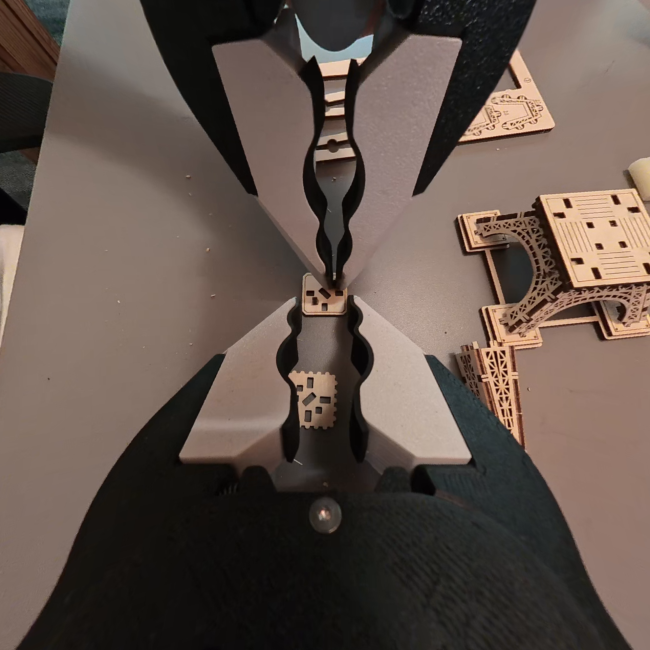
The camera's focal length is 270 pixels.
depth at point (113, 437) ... 13.8 centimeters
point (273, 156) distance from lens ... 8.9 centimeters
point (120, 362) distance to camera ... 14.9 centimeters
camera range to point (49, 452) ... 13.7 centimeters
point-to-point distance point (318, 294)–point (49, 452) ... 15.8 centimeters
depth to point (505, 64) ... 6.9 centimeters
